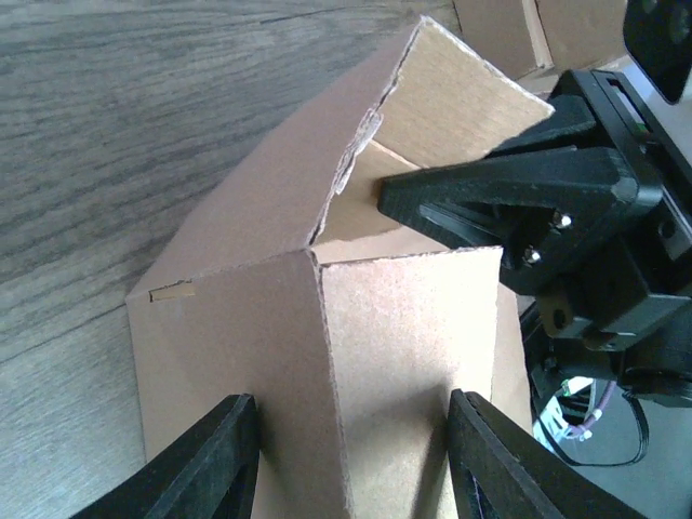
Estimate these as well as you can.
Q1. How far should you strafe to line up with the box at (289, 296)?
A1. left: 1.2 cm

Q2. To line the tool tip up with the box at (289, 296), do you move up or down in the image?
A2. up

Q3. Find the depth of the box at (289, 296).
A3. 7.8 cm

